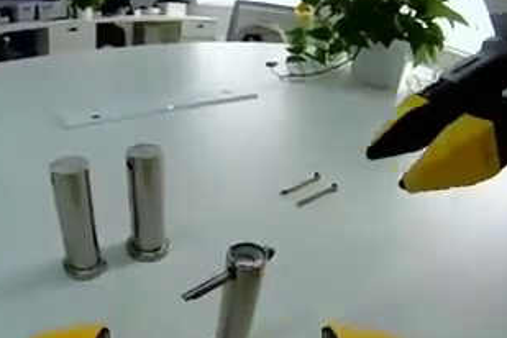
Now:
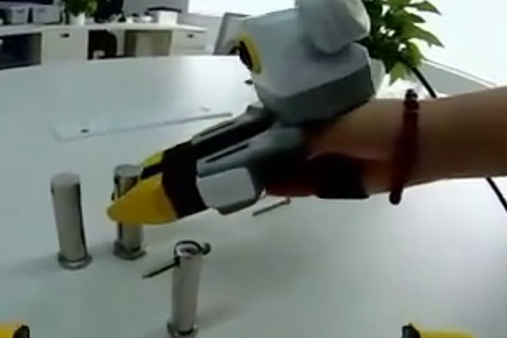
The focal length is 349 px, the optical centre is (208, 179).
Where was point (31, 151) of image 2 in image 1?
[35, 141]
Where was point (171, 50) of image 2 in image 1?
[181, 39]
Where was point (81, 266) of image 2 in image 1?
[93, 275]
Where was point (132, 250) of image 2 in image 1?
[151, 251]
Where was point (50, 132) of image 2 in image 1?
[56, 119]
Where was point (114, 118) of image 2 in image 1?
[127, 103]
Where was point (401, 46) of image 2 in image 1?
[424, 26]
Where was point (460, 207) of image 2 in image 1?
[504, 192]
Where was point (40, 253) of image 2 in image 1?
[42, 259]
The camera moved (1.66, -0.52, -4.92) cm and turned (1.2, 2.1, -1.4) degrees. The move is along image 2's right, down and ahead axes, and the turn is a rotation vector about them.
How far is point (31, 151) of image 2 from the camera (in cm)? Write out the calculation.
Match in image 1: (35, 141)
Lens distortion: too large to triangulate
Estimated depth ≈ 38.5 cm
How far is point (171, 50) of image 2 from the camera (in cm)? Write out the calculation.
Match in image 1: (181, 39)
Lens distortion: too large to triangulate
Estimated depth ≈ 319.6 cm
